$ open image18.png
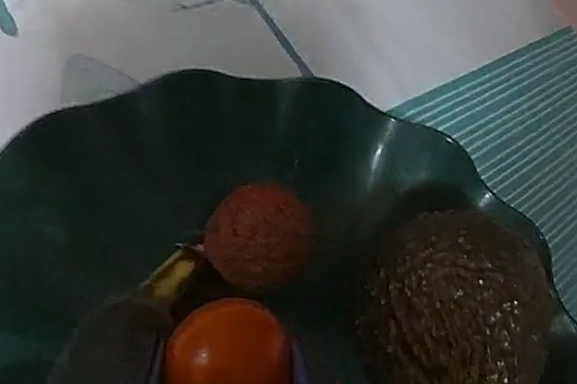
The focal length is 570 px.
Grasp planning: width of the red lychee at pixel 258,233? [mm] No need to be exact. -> 31
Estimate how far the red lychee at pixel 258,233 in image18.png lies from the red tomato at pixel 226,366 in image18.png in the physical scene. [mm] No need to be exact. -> 58
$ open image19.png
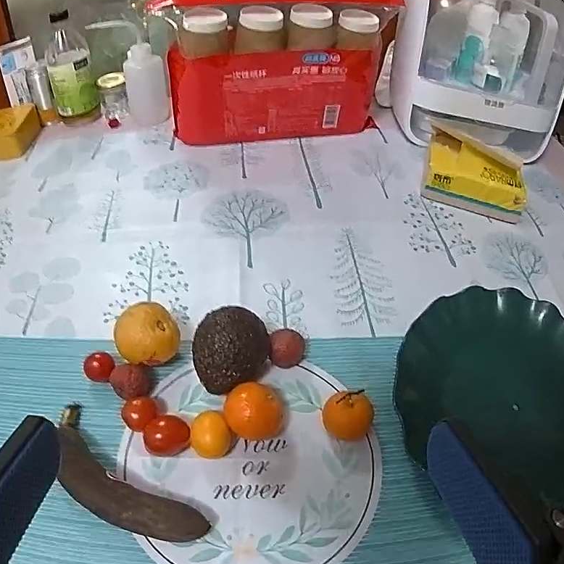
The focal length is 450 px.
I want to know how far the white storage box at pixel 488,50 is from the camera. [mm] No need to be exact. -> 488
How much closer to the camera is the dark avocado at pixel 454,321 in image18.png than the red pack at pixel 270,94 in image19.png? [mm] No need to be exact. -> 403
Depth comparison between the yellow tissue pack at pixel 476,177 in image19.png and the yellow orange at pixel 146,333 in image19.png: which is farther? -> yellow tissue pack
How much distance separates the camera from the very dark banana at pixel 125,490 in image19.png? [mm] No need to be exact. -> 277
